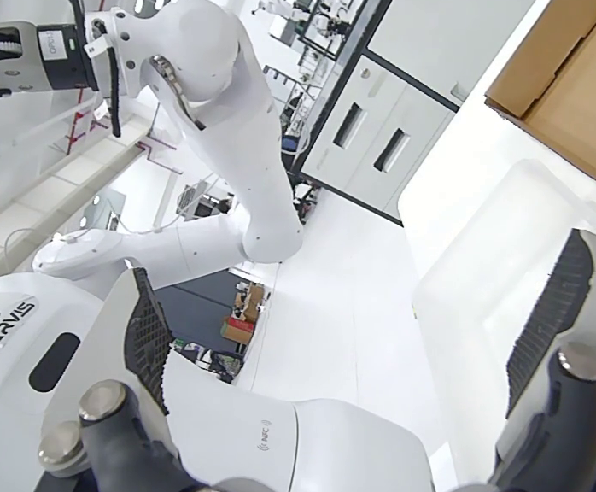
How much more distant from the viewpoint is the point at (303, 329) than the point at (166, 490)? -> The difference in camera distance, the point at (303, 329) minus the point at (166, 490), is 3.88 m.
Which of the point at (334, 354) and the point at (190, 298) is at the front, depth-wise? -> From the camera's viewpoint, the closer of the point at (334, 354) and the point at (190, 298) is the point at (334, 354).
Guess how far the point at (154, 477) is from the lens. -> The point at (154, 477) sits 0.07 m from the camera.
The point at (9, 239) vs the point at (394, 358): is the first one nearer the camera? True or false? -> false
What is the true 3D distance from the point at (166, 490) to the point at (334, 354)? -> The straight-line distance between the point at (166, 490) and the point at (334, 354) is 3.11 m.
